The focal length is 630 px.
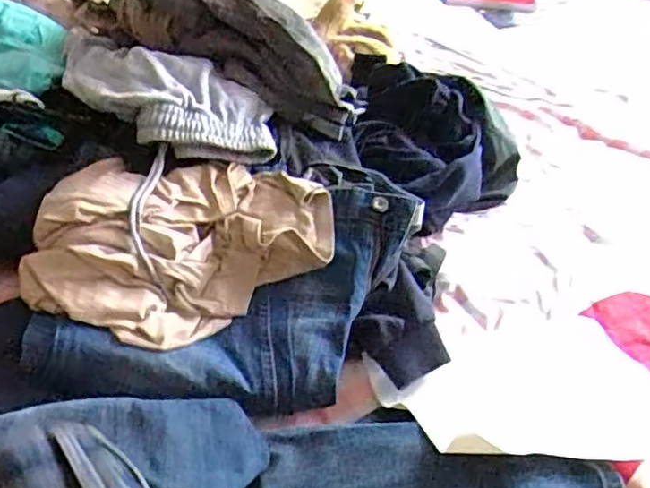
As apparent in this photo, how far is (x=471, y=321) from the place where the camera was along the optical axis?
76.1 cm

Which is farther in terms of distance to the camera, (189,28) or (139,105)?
(189,28)

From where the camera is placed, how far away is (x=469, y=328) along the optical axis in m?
0.750

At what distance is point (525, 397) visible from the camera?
0.683 metres

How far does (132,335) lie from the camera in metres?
0.602

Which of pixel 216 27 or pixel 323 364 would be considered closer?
pixel 323 364

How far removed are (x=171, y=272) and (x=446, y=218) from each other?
40.1cm

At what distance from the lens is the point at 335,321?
654 millimetres

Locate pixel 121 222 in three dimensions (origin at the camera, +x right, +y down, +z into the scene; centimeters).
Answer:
(-20.8, -2.2, 63.8)

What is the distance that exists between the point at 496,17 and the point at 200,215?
46.88 inches

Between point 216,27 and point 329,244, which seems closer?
point 329,244

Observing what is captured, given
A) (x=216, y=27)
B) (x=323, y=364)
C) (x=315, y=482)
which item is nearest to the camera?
(x=315, y=482)

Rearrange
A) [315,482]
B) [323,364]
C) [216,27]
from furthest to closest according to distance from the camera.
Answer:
[216,27] > [323,364] > [315,482]

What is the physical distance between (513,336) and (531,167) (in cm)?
36.7

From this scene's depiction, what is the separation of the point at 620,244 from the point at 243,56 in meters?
0.588

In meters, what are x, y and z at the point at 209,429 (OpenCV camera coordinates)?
(-0.102, 0.164, 0.551)

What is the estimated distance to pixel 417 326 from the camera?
0.668 m

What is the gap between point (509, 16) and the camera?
1.573m

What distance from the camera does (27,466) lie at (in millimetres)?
361

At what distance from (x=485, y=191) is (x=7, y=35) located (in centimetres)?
68.8

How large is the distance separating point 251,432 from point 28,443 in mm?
222

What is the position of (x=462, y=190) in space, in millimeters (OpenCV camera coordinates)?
(179, -70, 819)

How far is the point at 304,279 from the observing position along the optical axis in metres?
0.683
